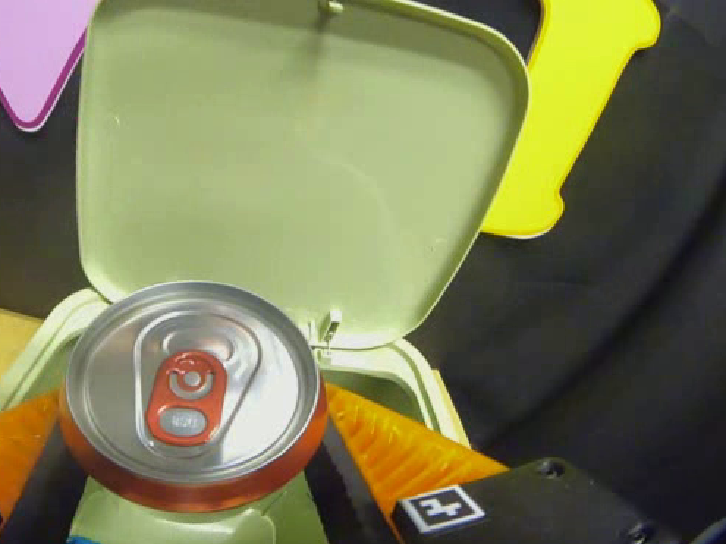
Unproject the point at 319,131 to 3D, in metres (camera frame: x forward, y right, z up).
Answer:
(0.182, -0.016, 0.063)

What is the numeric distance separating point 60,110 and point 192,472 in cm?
33.3

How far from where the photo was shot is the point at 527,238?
1.566 feet

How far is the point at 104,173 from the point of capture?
0.175 meters

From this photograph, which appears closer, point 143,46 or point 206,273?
point 143,46

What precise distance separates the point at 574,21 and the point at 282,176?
12.01 inches

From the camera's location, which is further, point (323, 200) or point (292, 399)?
point (323, 200)

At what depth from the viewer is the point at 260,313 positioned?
0.098 m

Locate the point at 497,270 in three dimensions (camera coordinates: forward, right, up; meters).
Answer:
(0.506, 0.149, -0.003)

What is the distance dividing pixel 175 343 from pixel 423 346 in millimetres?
526

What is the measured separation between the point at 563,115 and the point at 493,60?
24.1 centimetres

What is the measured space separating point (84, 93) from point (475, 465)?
197 millimetres

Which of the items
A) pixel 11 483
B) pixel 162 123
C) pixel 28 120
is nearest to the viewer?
pixel 11 483

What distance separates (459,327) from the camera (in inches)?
22.47

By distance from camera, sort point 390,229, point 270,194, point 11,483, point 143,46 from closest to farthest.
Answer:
point 11,483
point 143,46
point 270,194
point 390,229

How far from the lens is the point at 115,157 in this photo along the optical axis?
0.171m

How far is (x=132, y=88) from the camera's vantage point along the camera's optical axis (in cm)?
15.4

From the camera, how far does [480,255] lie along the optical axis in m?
0.483

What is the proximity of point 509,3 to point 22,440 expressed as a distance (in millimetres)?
398

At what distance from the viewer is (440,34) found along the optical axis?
0.166 metres

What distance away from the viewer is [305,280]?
0.225 m

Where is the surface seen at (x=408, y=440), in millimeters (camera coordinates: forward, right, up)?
(118, 15, -50)

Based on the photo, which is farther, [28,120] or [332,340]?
[28,120]
